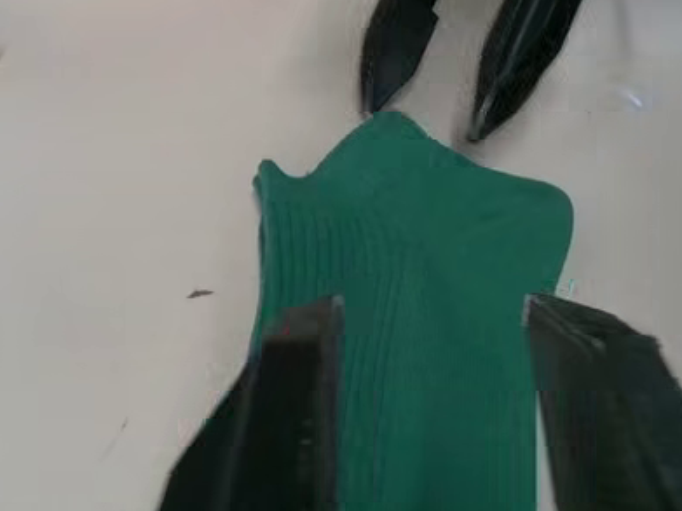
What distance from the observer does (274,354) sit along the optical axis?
0.251 ft

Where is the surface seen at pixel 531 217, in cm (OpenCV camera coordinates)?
(6.2, -1.3, 22.2)

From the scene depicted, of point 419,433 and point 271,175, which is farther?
point 271,175

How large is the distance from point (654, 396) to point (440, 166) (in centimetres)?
17.6

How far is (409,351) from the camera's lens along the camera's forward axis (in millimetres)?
186

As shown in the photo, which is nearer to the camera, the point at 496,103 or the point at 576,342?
the point at 576,342

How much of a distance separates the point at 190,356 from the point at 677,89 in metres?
0.22

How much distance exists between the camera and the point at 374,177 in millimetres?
234

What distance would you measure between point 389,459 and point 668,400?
0.11 meters

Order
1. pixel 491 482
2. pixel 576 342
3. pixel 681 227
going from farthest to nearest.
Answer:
pixel 681 227 → pixel 491 482 → pixel 576 342

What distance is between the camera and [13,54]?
1.013 ft

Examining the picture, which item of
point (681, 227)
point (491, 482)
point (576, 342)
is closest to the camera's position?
point (576, 342)

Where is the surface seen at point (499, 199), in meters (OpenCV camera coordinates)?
(0.053, -0.019, 0.226)

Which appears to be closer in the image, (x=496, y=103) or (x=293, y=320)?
(x=293, y=320)

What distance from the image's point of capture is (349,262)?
0.21m

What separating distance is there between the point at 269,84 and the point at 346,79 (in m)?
0.03

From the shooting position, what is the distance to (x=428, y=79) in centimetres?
28.5

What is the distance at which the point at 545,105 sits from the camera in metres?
0.27

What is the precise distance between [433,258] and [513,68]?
0.213ft

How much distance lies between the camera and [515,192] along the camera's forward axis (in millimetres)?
229

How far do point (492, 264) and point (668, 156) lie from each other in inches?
3.68

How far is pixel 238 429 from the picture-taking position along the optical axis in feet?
0.23

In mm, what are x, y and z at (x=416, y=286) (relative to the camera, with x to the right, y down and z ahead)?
(22, 9, 201)
